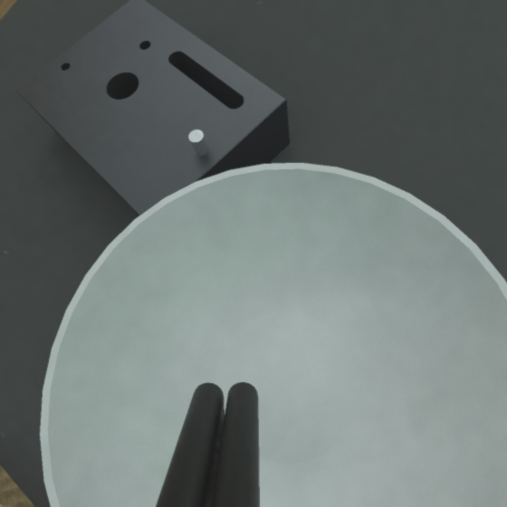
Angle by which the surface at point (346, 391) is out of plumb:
90°
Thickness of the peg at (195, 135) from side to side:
0.7 cm
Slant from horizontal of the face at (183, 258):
58°
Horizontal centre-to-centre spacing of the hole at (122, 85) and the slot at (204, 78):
4.9 cm
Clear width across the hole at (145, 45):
0.7 cm
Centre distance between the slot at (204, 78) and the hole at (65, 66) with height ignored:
9.0 cm
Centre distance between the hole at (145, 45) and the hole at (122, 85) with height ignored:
3.1 cm
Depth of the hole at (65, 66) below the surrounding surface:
0.4 cm
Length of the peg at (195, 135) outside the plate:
1.1 cm
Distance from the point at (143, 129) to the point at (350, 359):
16.3 cm
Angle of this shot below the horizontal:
69°
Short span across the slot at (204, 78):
1.0 cm
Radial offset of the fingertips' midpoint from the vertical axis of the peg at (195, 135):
12.7 cm
